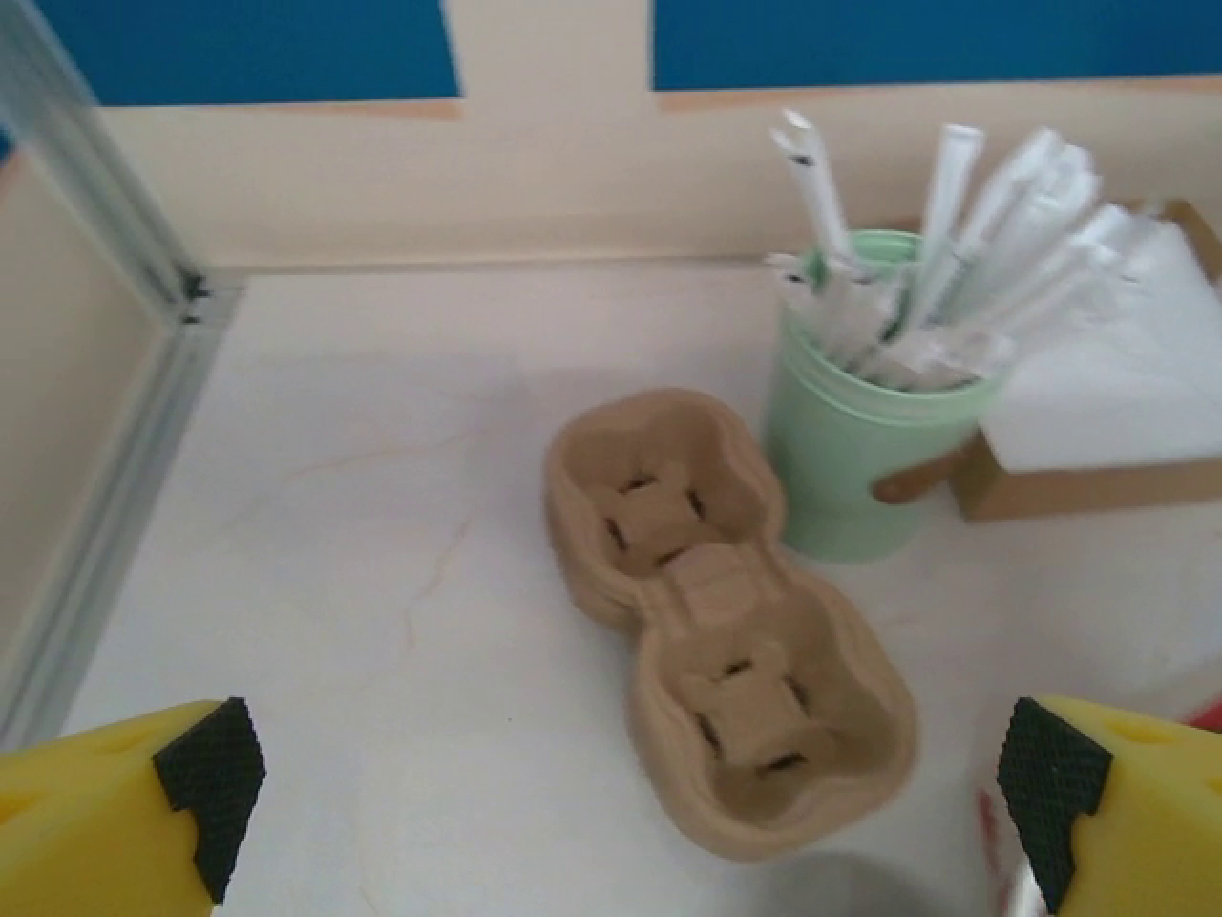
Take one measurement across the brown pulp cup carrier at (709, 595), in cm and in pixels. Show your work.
True span ≈ 21.0 cm
Opposite edges: (614, 404), (827, 831)
Span in pixels = √((827 − 614)² + (831 − 404)²) = 477 px
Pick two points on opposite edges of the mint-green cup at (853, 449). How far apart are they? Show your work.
True span ≈ 9.1 cm
Opposite edges: (765, 422), (942, 478)
Span in pixels = √((942 − 765)² + (478 − 422)²) = 186 px
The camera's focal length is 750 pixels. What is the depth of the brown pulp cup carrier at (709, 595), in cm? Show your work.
Distance = focal length × true span ÷ span in pixels = 750 × 21.0 ÷ 477 = 33.0 cm
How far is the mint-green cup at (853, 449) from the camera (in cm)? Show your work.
Distance = focal length × true span ÷ span in pixels = 750 × 9.1 ÷ 186 = 36.7 cm
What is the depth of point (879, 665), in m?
0.316
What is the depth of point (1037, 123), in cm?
50.6
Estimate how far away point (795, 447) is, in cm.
37.8
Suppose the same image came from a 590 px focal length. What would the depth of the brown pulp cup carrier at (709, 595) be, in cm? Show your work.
Distance = focal length × true span ÷ span in pixels = 590 × 21.0 ÷ 477 = 26.0 cm
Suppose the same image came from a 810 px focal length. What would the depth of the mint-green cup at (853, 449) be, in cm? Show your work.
Distance = focal length × true span ÷ span in pixels = 810 × 9.1 ÷ 186 = 39.6 cm
